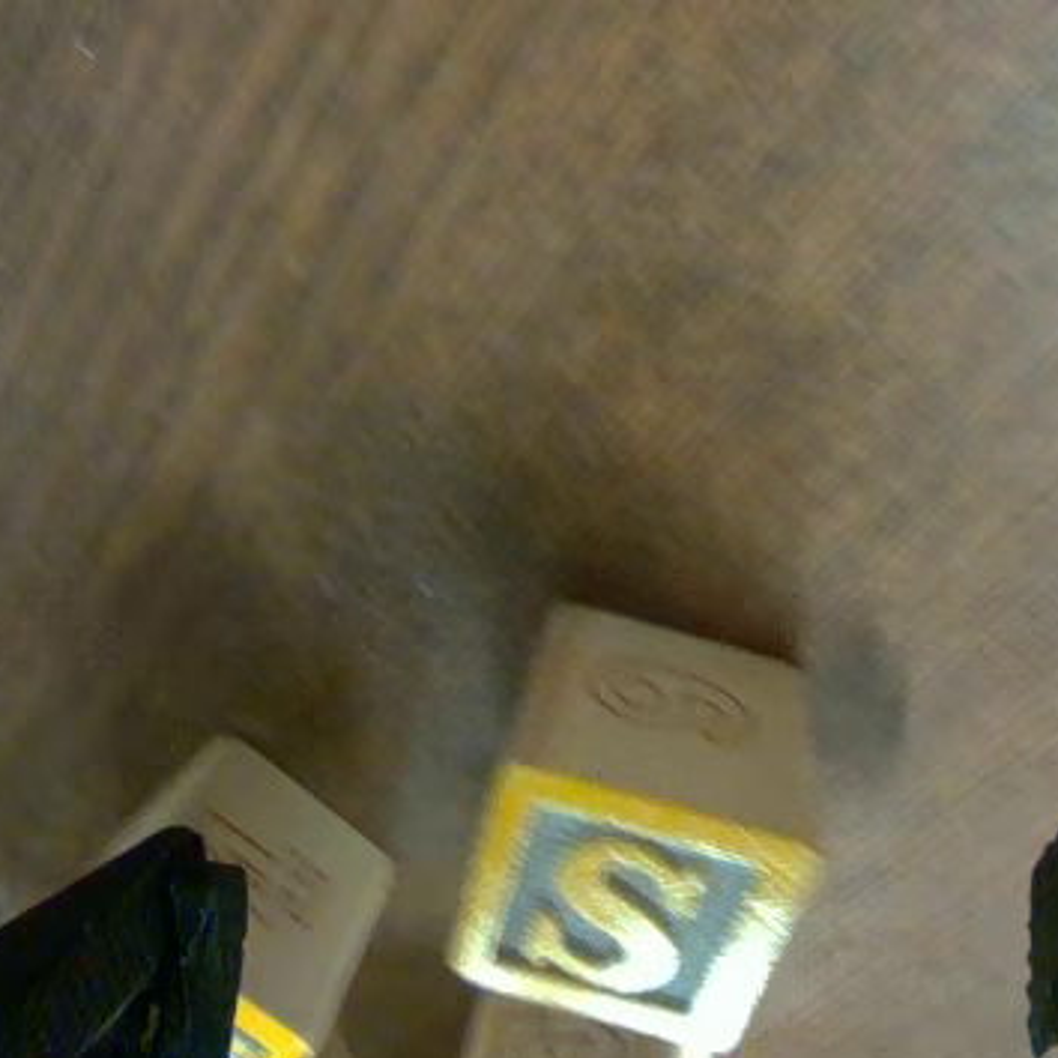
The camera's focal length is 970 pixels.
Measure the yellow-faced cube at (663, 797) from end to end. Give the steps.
Physical size ≈ 4.2 cm
Opposite edges: (600, 1018), (708, 644)
Size in the image = sqrt((708 - 600)^2 + (1018 - 644)^2) = 389 px
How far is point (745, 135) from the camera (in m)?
0.096
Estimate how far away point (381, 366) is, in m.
0.111
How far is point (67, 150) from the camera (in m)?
0.105
